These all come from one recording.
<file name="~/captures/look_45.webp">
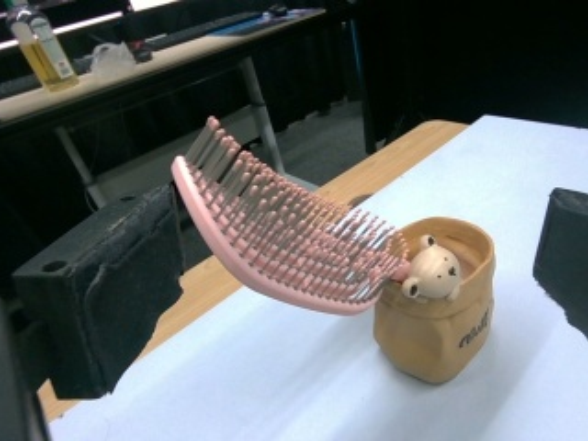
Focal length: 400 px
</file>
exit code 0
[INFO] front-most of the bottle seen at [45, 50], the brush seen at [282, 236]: brush
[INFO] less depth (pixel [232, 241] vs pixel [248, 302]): pixel [232, 241]
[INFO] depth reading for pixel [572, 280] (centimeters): 8
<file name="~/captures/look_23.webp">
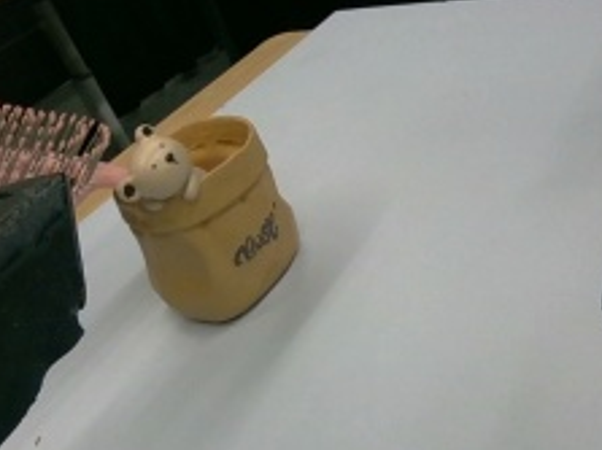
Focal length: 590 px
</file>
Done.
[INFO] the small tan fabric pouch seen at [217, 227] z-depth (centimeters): 27
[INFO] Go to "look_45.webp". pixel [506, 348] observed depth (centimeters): 26
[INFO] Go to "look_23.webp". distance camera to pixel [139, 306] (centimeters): 34
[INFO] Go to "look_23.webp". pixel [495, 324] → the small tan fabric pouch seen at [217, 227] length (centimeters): 13
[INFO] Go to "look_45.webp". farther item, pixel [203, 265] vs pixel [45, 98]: pixel [45, 98]
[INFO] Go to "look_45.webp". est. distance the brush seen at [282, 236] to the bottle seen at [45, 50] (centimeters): 114
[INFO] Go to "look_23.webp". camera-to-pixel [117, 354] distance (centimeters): 31
